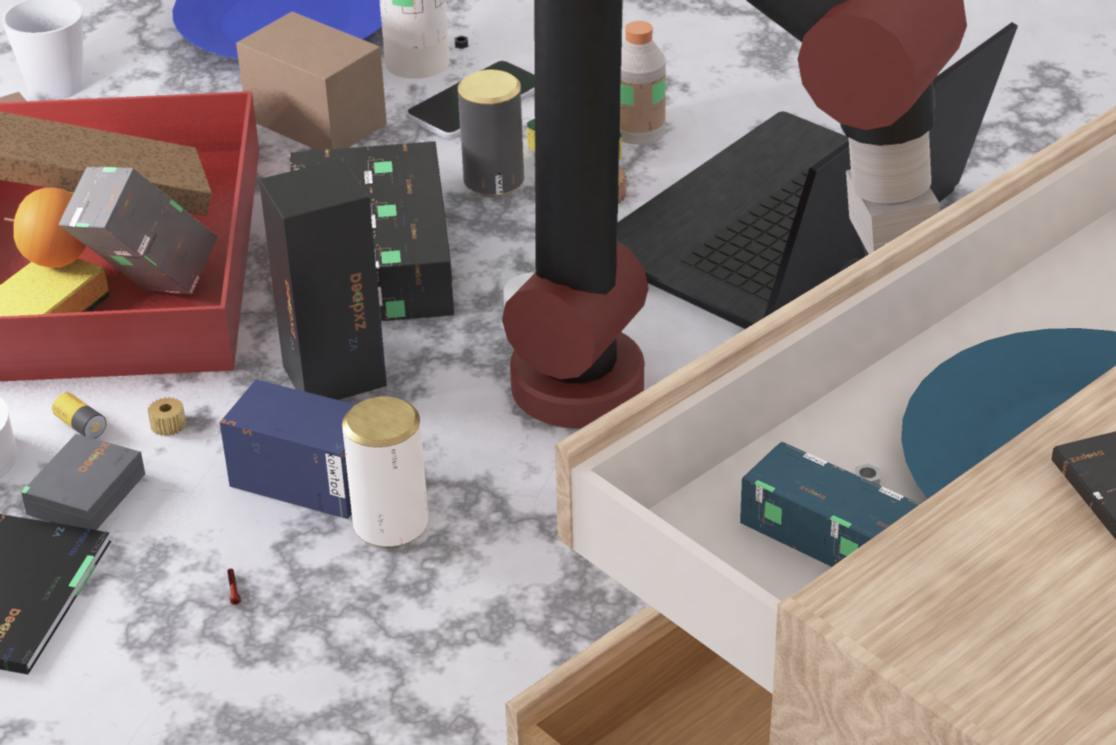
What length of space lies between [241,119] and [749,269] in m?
0.601

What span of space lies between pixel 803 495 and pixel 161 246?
986 mm

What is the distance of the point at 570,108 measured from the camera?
1807 mm

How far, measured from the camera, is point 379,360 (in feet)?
6.661

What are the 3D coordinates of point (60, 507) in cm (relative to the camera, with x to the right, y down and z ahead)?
(-43.8, 11.9, 189.2)

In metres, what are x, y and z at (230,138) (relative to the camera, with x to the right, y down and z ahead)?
(-0.362, -0.259, 2.376)

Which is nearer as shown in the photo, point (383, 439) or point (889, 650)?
point (889, 650)

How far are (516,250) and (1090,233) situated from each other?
2.561ft

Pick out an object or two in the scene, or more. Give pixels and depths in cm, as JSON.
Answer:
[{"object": "can", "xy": [385, 471], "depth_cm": 181.6}]

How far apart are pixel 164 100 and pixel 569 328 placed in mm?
657

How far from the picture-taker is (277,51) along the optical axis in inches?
92.99

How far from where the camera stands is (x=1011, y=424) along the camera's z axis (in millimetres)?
1400

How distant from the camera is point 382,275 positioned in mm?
2099

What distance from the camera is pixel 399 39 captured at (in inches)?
97.55

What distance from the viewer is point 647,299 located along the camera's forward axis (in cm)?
215.3

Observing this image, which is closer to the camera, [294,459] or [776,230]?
[294,459]

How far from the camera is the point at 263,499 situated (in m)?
1.928

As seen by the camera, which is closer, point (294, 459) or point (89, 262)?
point (294, 459)
